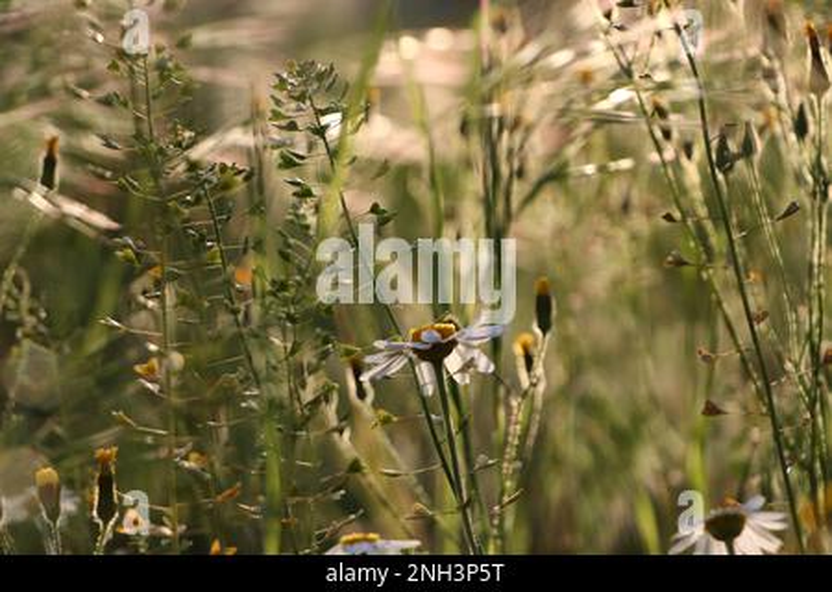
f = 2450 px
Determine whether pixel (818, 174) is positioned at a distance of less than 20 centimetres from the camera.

no

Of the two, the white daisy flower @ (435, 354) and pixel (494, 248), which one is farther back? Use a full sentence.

Of the white daisy flower @ (435, 354) and pixel (494, 248), the one farther from the camera is pixel (494, 248).

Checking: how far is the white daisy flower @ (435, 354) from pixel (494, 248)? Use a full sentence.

The distance of the white daisy flower @ (435, 354) from pixel (494, 248) is about 7.4 centimetres.

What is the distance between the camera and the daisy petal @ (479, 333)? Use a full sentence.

The range from the camera to the daisy petal @ (479, 333) is 42.4 centimetres.

